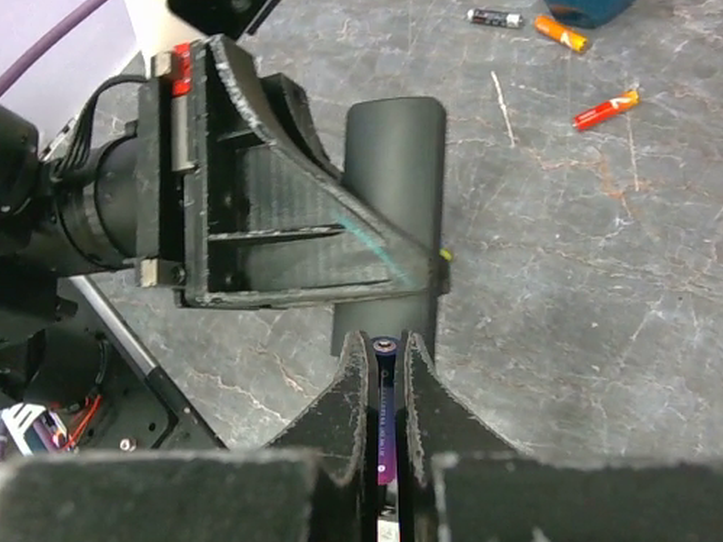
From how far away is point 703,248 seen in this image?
0.322m

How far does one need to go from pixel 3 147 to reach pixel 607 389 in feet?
1.051

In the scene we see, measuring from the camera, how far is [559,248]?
0.356m

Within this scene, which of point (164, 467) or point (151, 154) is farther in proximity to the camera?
point (151, 154)

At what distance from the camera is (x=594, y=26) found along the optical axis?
0.394 metres

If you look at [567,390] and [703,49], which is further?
[703,49]

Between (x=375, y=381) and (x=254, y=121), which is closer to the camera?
(x=375, y=381)

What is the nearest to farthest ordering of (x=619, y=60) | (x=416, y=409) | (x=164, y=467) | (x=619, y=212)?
(x=164, y=467), (x=416, y=409), (x=619, y=212), (x=619, y=60)

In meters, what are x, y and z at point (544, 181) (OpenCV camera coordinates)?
(0.123, -0.060, 0.375)

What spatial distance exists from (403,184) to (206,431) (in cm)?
28.3

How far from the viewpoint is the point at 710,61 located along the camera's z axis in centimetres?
35.8

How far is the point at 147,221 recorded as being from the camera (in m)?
0.208

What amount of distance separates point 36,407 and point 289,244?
379 millimetres

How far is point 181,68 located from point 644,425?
11.39 inches

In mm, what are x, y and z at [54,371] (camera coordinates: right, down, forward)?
(-214, 71, 406)

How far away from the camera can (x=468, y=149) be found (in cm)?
40.5

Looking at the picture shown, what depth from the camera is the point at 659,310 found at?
320 mm

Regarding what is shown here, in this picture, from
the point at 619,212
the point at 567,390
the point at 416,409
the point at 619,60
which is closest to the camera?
the point at 416,409

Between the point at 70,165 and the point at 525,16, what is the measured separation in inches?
13.39

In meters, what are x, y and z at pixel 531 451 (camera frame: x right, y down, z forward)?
(0.098, 0.105, 0.321)

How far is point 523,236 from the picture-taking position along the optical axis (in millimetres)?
368

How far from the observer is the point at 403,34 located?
0.466m

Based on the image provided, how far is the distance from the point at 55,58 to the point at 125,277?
0.274 m
